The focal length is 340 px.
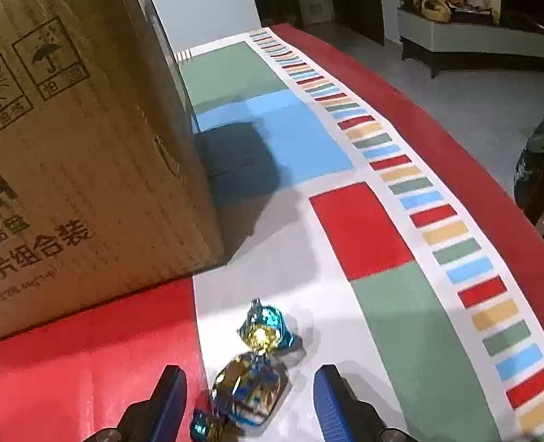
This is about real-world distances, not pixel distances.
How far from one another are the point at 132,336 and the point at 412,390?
0.13 m

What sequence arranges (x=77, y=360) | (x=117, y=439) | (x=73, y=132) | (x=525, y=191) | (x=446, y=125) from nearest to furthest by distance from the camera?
(x=117, y=439), (x=73, y=132), (x=77, y=360), (x=525, y=191), (x=446, y=125)

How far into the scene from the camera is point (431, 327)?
0.413 feet

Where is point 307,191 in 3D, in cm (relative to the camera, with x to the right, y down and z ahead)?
(2.1, -1.7, 19.4)

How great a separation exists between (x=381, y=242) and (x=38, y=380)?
0.651 ft

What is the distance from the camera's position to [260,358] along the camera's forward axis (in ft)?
0.37

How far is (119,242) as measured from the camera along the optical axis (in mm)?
136

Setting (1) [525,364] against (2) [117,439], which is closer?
(2) [117,439]

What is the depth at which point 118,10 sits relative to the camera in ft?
0.27

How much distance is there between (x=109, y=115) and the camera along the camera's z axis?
9.8 centimetres

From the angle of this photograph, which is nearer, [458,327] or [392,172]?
[458,327]

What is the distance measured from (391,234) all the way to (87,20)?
156 mm

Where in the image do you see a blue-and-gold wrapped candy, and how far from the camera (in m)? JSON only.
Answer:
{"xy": [251, 387], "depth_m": 0.106}

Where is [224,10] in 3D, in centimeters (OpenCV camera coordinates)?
(-15.8, -79.6, 107.6)

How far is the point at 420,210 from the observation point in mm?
170

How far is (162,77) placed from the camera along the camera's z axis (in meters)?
0.12

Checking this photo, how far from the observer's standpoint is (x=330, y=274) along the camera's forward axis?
0.15 metres

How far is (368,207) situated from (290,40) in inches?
13.04
